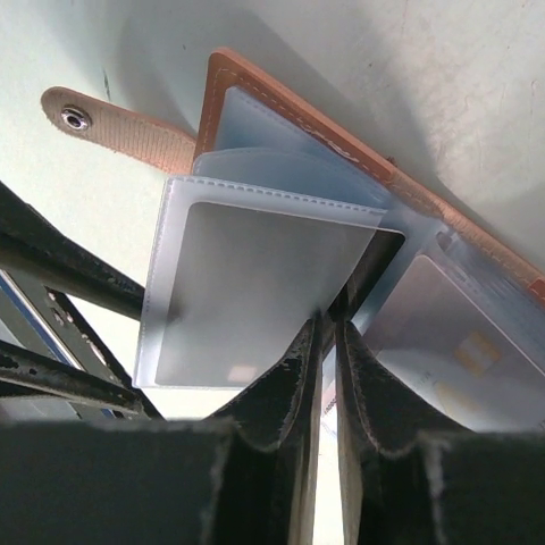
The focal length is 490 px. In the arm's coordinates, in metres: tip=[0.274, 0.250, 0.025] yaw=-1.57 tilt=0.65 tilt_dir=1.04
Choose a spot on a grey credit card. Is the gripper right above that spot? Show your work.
Grey credit card: pixel (437, 343)
Spot straight below the gripper: (354, 303)
Gap right in the picture ≈ 0.034 m
Gap up in the picture ≈ 0.010 m (measured parallel to the ground, though from here the point appears below the landing spot)
Picture right, in the arm's axes = (cos(yaw), sin(yaw)) = (cos(-1.57), sin(-1.57)) = (0.001, -1.000)
Picture up, in the arm's axes = (-sin(yaw), cos(yaw)) = (1.000, 0.001)
Move = gap right × picture right + gap up × picture up = 0.034 × (0.001, -1.000) + 0.010 × (1.000, 0.001) = (0.010, -0.034) m
Goal = tip + move = (0.274, 0.250) + (0.010, -0.034) = (0.284, 0.216) m
Length of the move = √(0.010² + (-0.034)²) = 0.035 m
Lined up (within 0.02 m)? 0.035 ≥ 0.02, so no
